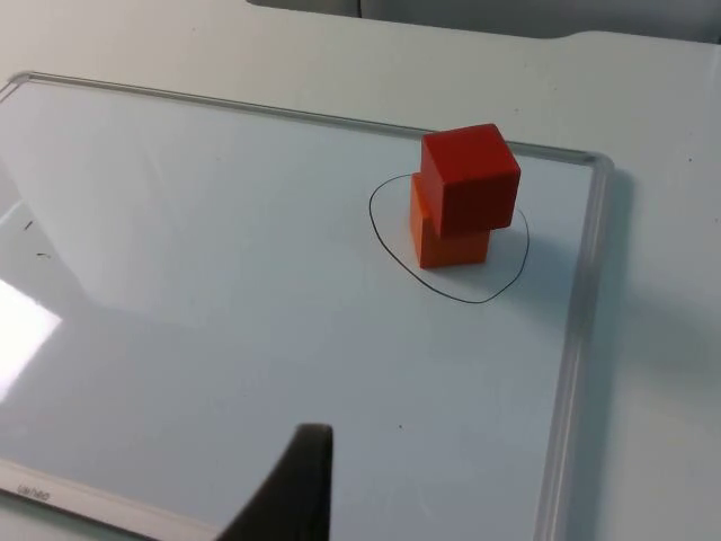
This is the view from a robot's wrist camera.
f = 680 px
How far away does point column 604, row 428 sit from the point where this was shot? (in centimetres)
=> 41.6 centimeters
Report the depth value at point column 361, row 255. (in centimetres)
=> 51.5 centimeters
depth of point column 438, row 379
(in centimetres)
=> 44.0 centimeters
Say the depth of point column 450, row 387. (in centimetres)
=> 43.6 centimeters
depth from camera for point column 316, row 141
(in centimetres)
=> 61.1 centimeters
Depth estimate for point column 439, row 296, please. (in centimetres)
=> 48.4 centimeters
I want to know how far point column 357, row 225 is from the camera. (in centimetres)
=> 53.6 centimeters
